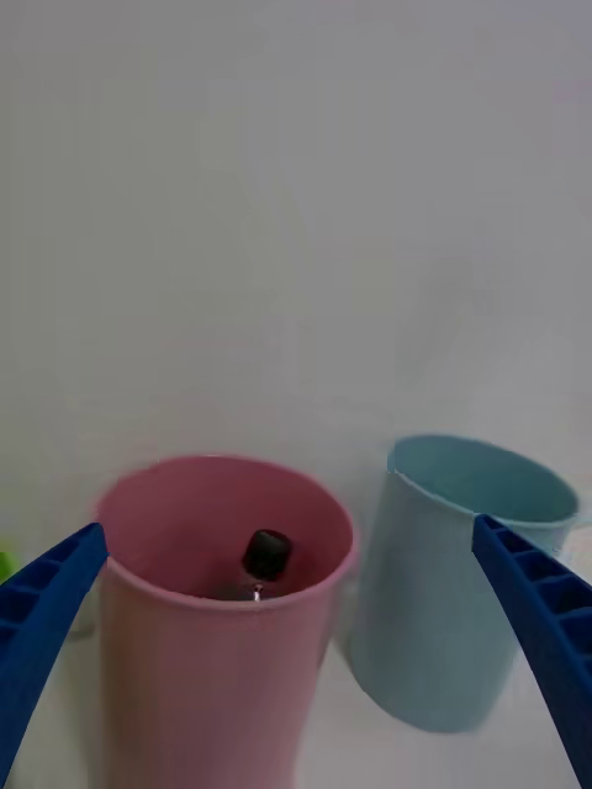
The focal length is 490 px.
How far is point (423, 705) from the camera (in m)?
0.412
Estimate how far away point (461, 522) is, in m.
0.356
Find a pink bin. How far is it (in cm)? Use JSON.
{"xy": [210, 654], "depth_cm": 24.2}
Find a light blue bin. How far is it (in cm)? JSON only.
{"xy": [464, 581], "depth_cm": 37.0}
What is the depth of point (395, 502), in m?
0.403
